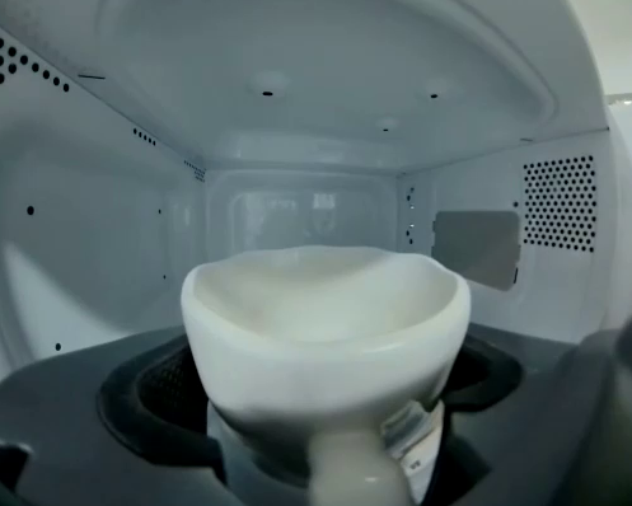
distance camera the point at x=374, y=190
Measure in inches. 10.5 inches
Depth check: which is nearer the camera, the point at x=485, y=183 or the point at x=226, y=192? the point at x=485, y=183
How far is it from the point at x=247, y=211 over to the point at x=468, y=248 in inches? 10.4 inches
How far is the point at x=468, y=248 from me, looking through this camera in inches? 6.6 inches
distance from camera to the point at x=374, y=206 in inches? 10.7 inches
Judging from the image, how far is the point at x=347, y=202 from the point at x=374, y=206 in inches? 1.7 inches
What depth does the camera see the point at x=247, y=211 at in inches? 9.4 inches
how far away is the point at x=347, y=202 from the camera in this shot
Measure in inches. 10.4 inches
